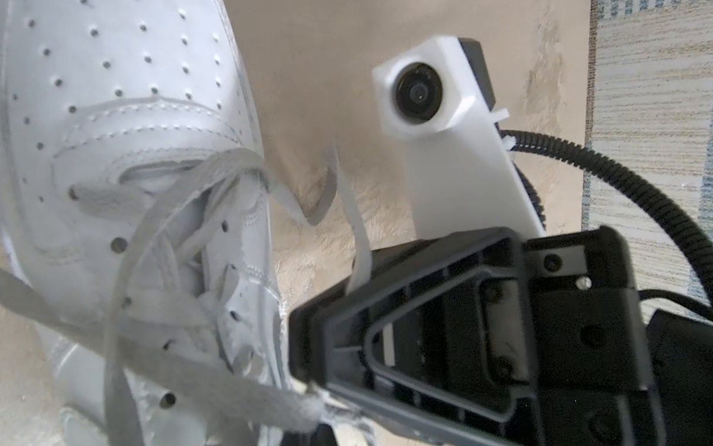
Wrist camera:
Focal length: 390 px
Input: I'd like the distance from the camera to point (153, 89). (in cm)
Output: roughly 10.0 cm
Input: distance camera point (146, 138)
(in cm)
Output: roughly 9.5 cm
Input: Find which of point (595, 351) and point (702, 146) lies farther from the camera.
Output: point (702, 146)
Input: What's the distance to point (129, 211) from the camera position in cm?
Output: roughly 9.1 cm
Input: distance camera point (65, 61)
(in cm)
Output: roughly 8.9 cm
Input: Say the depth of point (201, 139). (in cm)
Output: roughly 10.6 cm
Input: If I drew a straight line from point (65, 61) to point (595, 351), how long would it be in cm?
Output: roughly 16.4 cm
